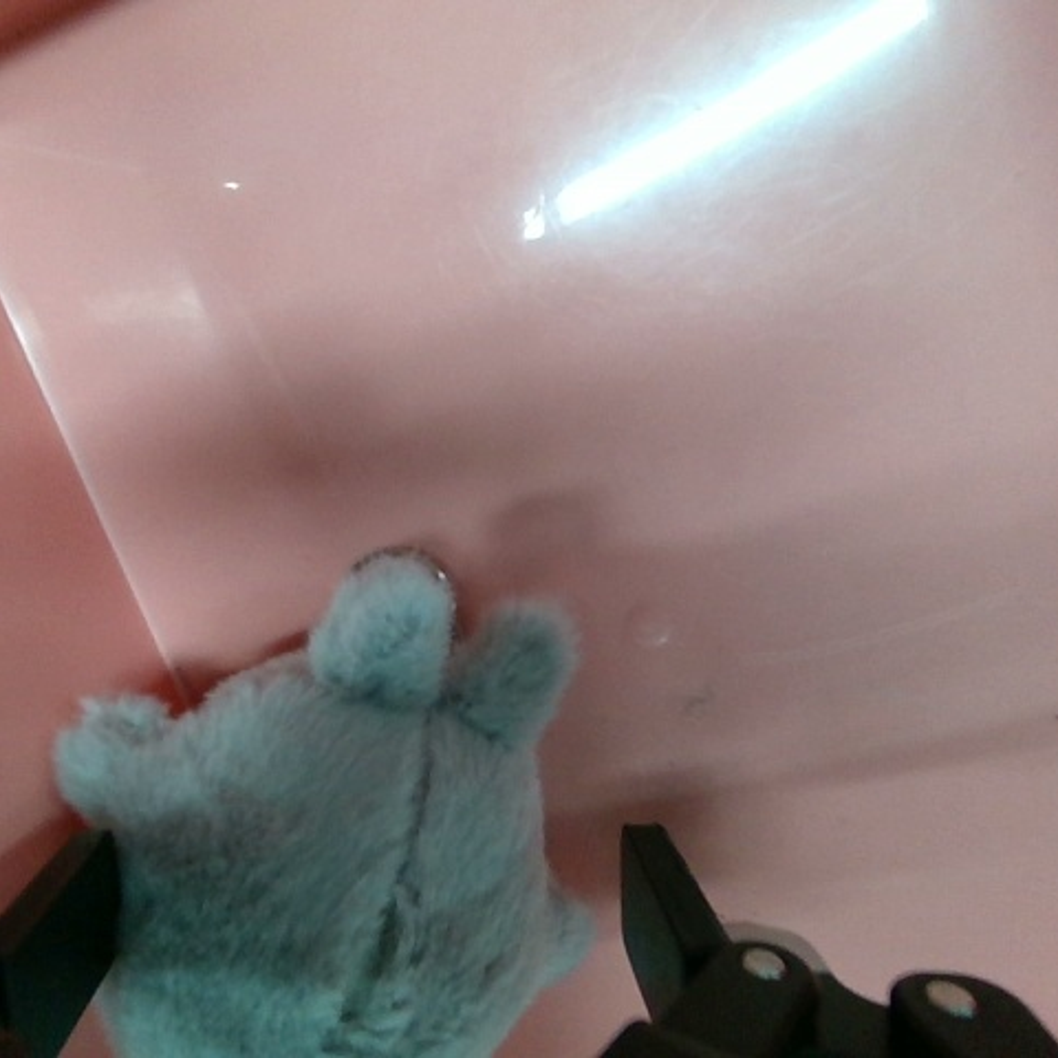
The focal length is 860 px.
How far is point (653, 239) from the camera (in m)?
0.15
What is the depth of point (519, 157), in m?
0.15
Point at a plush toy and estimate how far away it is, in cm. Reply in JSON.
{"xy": [340, 891], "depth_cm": 13.5}
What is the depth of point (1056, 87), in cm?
13.5
